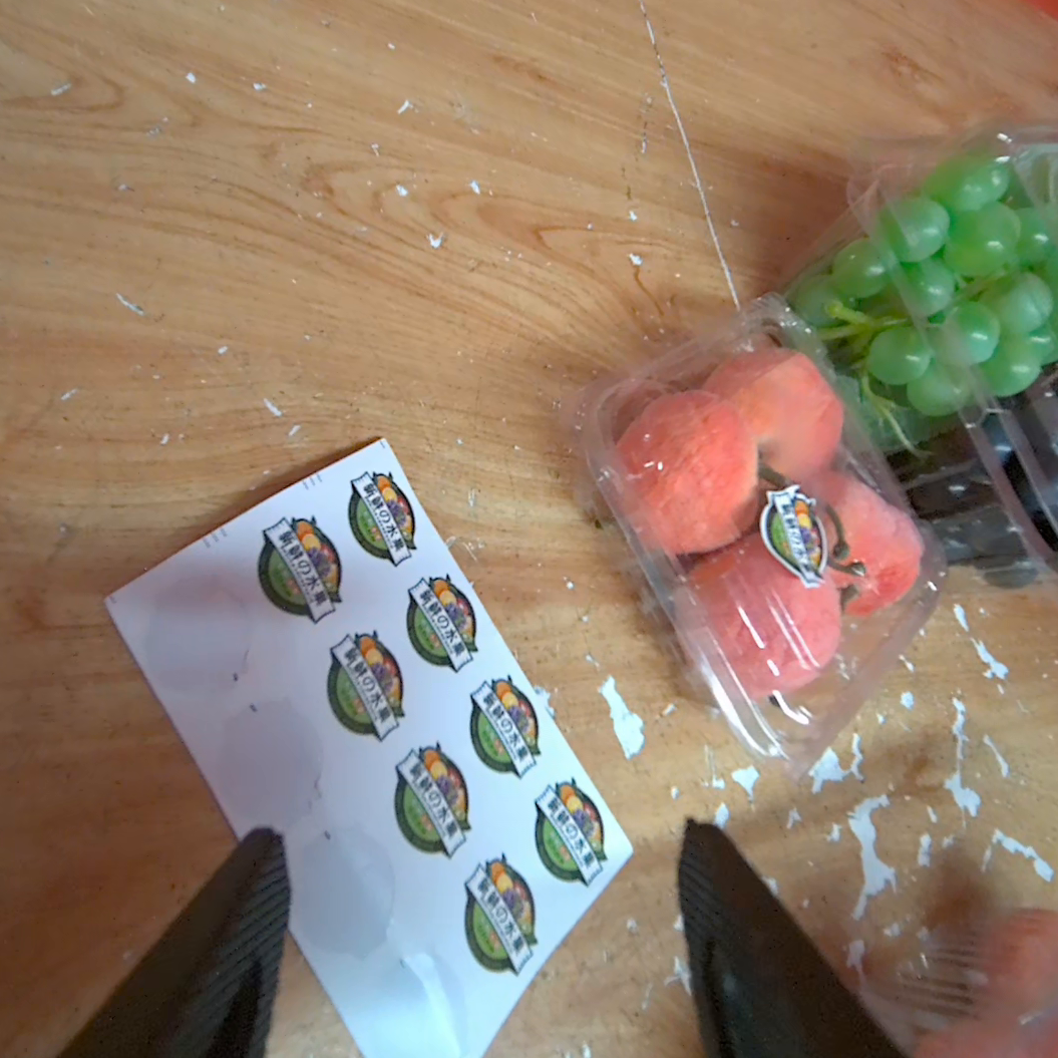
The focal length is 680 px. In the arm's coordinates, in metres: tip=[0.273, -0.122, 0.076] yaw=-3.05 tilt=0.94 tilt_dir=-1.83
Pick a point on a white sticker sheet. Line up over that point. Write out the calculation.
White sticker sheet: at (340, 684)
Where the gripper would land: (355, 831)
Error right in the picture: about -0.005 m
Error up in the picture: about 0.029 m
Picture right, in the arm's axes = (cos(yaw), sin(yaw)) = (cos(-3.05), sin(-3.05)) = (-0.996, -0.091)
Picture up, in the arm's axes = (-sin(yaw), cos(yaw)) = (0.091, -0.996)
Move = error right * picture right + error up * picture up = -0.005 * (-0.996, -0.091) + 0.029 * (0.091, -0.996) = (0.008, -0.028) m
Target = tip + move = (0.273, -0.122) + (0.008, -0.028) = (0.281, -0.150) m
Length of the move = sqrt(0.008^2 + (-0.028)^2) = 0.029 m
Already lined up (within 0.02 m)? 0.029 >= 0.02, so no
